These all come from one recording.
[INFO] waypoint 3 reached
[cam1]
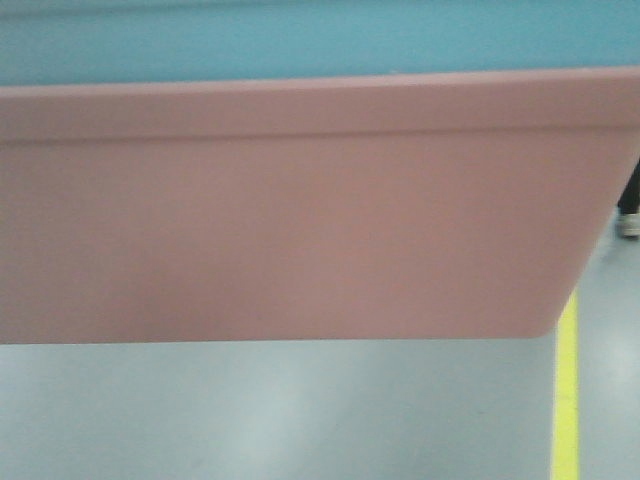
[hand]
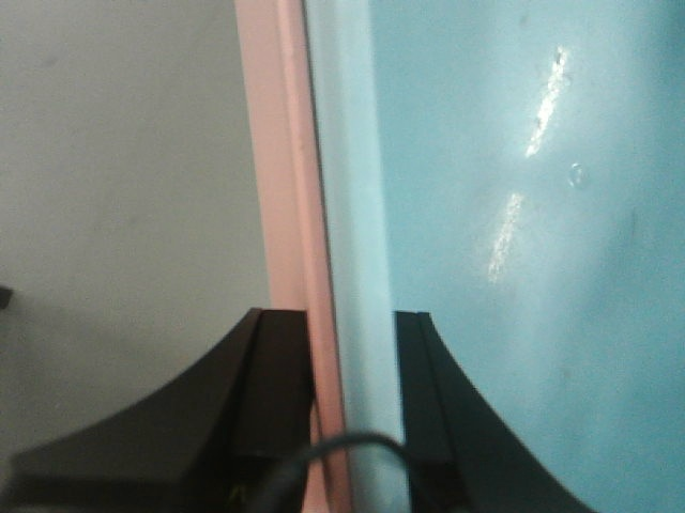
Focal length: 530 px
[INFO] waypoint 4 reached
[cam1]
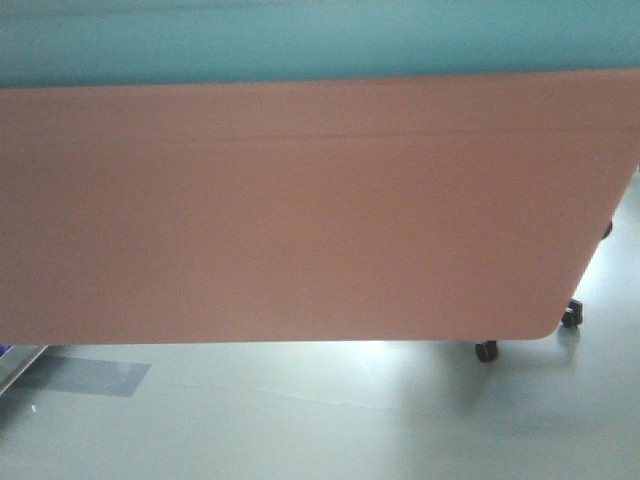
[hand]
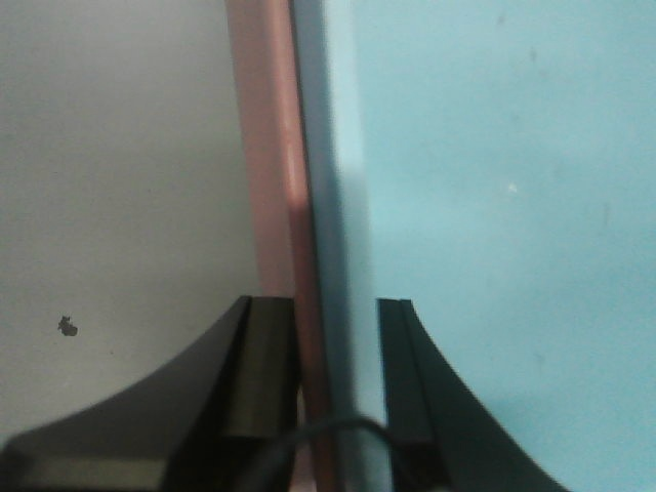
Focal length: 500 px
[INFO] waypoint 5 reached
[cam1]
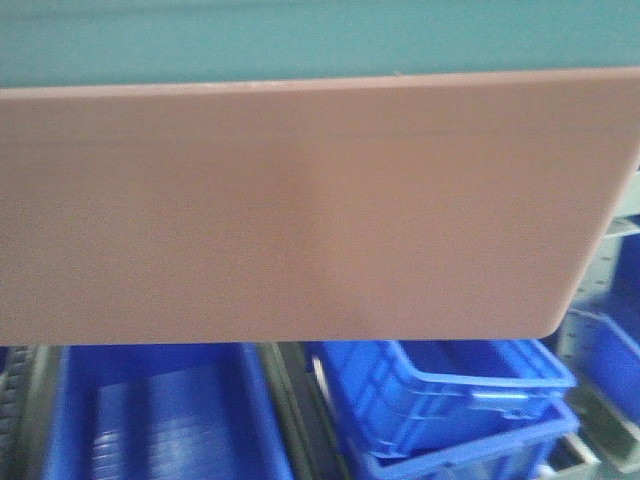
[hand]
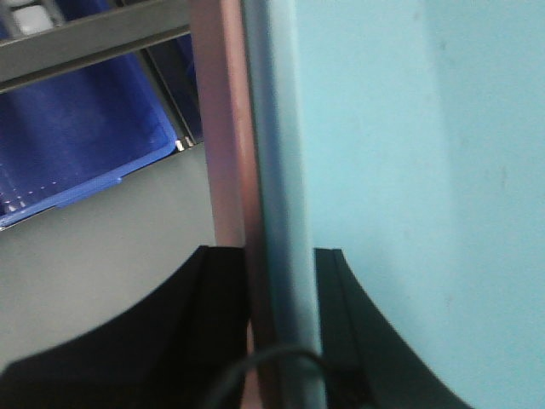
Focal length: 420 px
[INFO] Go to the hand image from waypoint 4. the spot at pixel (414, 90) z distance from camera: 20 centimetres
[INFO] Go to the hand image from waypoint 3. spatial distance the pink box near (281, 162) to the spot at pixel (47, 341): 117 centimetres
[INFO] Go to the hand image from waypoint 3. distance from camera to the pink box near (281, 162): 11 centimetres
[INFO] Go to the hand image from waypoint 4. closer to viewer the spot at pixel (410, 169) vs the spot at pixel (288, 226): the spot at pixel (288, 226)
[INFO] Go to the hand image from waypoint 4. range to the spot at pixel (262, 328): 10 centimetres
